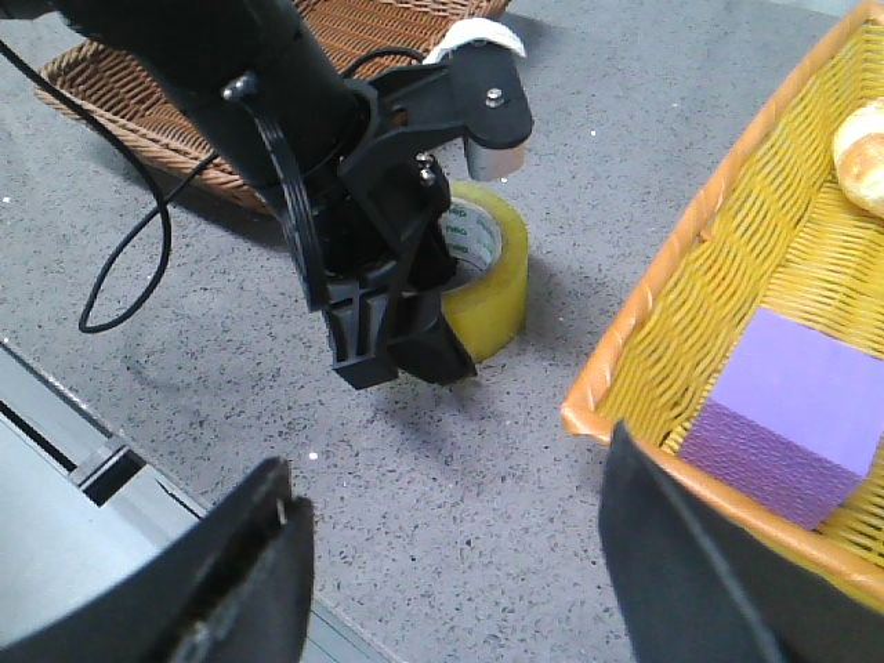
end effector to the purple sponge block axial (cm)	13
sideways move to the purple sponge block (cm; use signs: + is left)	-13
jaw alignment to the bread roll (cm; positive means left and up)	[-24, +2]
